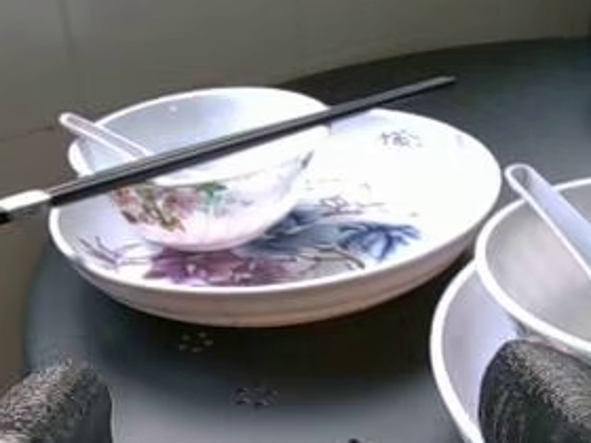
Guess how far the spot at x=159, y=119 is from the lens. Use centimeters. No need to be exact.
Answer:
49 centimeters
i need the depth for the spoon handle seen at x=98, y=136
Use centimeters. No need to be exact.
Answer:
45 centimeters
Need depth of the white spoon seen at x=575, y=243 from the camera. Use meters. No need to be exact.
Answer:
0.32 meters
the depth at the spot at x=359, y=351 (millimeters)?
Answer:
353 millimeters
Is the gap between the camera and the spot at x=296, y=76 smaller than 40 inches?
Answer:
Yes
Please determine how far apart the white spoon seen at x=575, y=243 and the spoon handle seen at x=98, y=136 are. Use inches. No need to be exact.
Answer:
10 inches
